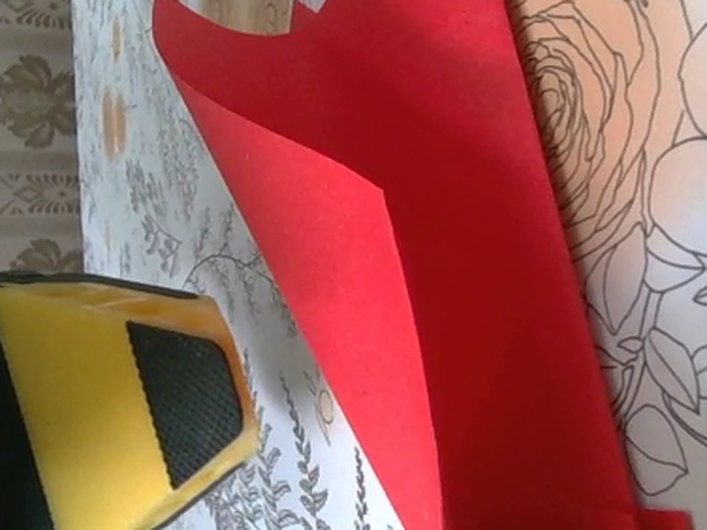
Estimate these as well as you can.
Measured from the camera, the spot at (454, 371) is 9.5 centimetres away.
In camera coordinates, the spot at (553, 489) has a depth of 8.5 centimetres.
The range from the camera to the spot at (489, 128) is 9.4 centimetres.
